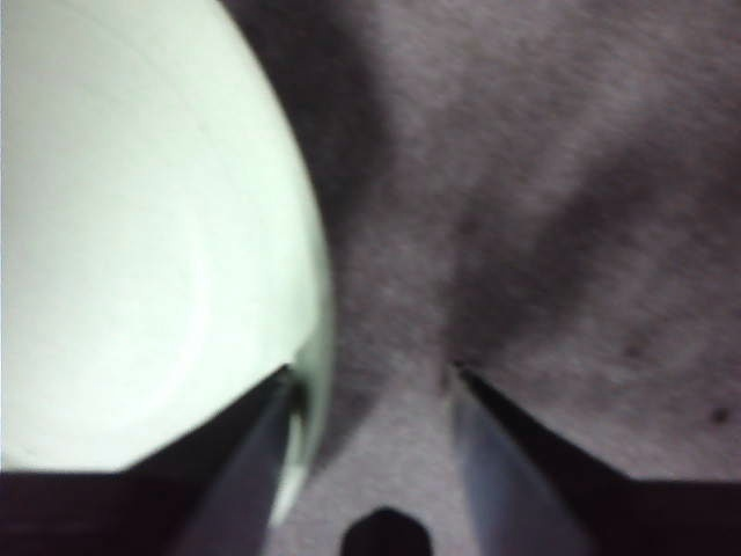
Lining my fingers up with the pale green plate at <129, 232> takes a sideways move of 7cm left.
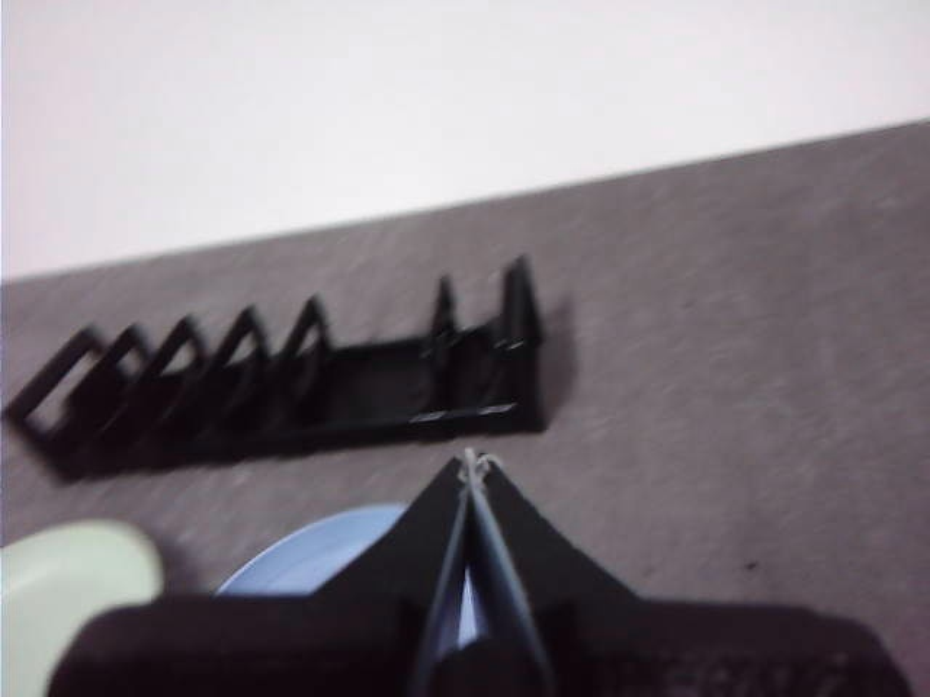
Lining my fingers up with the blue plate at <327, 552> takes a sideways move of 9cm left.
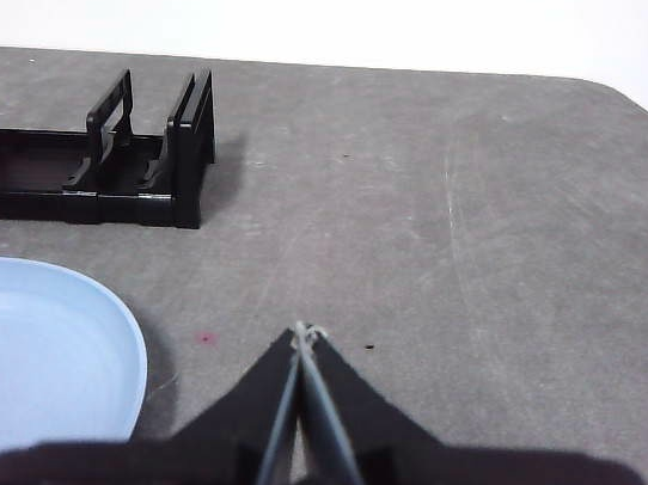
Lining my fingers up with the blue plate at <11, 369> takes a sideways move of 14cm left.
